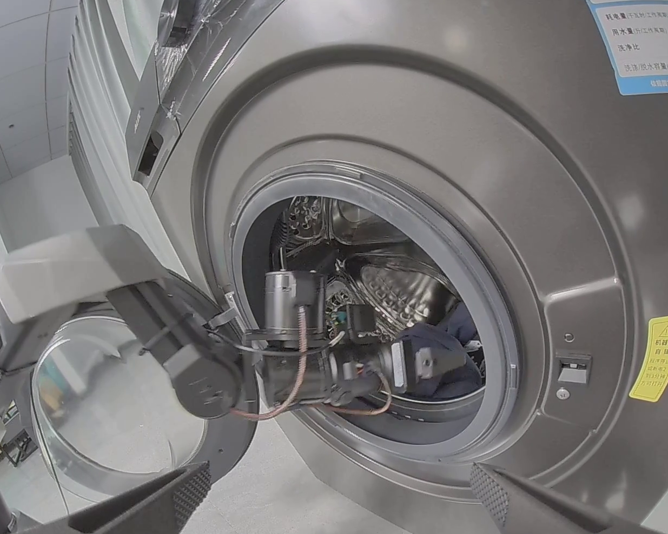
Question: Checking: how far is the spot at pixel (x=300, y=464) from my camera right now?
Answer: 64.2 centimetres

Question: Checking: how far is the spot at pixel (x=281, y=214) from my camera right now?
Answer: 30.7 centimetres

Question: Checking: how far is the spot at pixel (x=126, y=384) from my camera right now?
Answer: 33.8 centimetres

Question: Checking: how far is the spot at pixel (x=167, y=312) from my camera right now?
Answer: 22.1 centimetres

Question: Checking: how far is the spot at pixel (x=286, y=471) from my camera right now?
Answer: 63.4 centimetres

